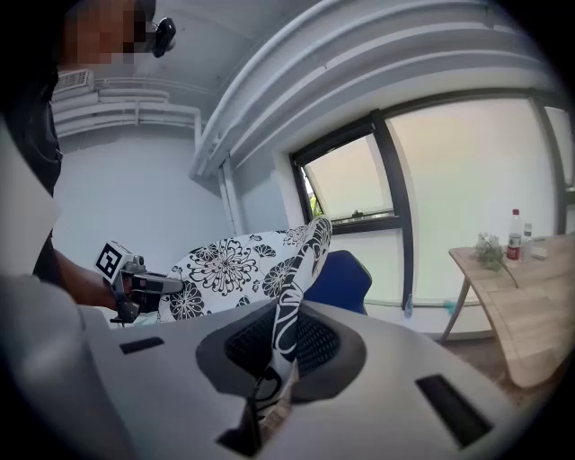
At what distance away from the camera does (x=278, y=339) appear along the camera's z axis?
0.268ft

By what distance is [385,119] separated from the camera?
586 millimetres
